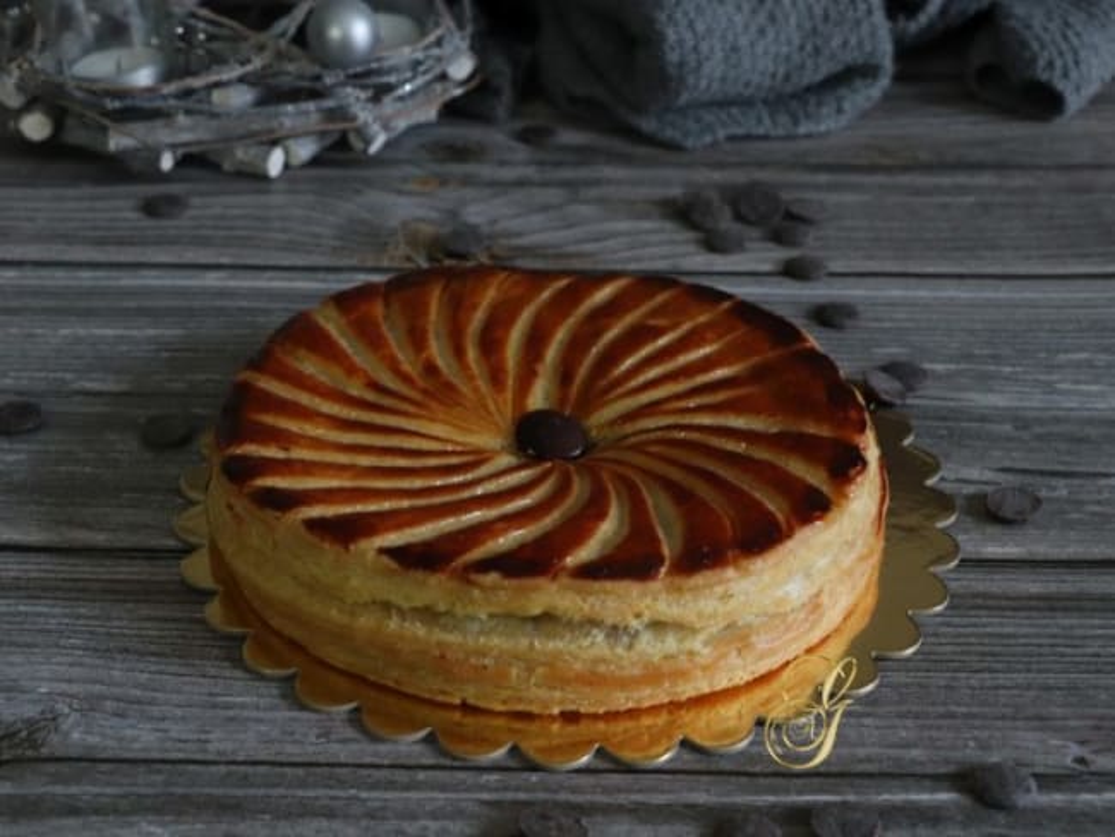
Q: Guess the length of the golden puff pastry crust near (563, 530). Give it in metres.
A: It's 0.202 metres long.
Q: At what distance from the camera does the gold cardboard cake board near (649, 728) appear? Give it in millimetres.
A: About 828 millimetres from the camera.
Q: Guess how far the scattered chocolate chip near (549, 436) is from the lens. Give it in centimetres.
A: The scattered chocolate chip near (549, 436) sits about 86.5 centimetres away.
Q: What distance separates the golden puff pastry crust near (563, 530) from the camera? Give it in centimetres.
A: About 81.9 centimetres.
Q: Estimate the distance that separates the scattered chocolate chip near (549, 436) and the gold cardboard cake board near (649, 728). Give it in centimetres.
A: I'd say 9.8 centimetres.
